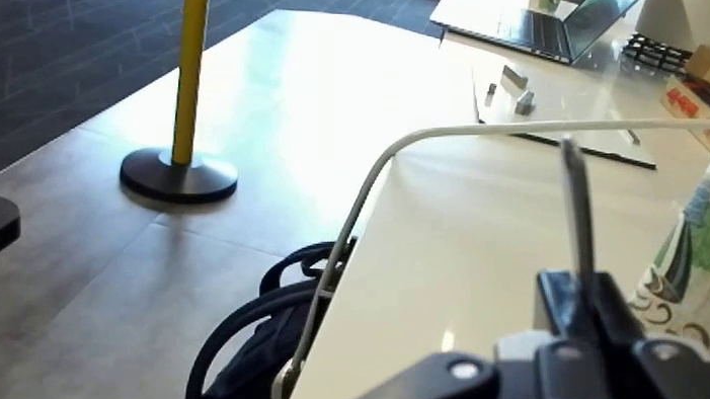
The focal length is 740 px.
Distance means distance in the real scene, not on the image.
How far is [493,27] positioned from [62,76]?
2103 millimetres

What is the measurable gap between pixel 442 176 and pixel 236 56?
9.857 ft

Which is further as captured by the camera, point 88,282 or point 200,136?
point 200,136

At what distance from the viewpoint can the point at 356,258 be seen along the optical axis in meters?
0.485

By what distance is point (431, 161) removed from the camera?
65.9 cm

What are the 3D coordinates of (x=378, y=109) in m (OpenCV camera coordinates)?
(0.107, -0.391, 3.280)

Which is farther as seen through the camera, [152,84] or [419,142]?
[152,84]

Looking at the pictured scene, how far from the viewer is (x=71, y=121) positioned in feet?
8.331

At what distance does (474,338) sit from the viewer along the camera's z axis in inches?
16.77

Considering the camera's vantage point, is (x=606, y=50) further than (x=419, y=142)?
Yes

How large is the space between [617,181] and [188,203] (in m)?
1.671

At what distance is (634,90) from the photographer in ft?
3.452

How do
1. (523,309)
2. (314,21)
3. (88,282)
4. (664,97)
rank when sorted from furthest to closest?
(314,21) > (88,282) > (664,97) > (523,309)

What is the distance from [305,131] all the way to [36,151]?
3.078 ft

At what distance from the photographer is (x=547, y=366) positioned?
0.388 feet

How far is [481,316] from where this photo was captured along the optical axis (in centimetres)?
45.0

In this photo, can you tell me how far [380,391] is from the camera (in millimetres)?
113

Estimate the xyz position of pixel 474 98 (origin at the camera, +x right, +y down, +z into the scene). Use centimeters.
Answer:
(13.7, -11.5, 84.1)

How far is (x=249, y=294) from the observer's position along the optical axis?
6.112 feet

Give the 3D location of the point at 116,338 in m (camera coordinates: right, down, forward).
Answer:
(-0.501, 0.298, 1.633)

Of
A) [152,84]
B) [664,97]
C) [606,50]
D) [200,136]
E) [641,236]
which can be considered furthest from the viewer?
[152,84]

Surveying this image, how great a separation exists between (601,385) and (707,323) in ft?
0.633

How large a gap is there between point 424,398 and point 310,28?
13.797 ft
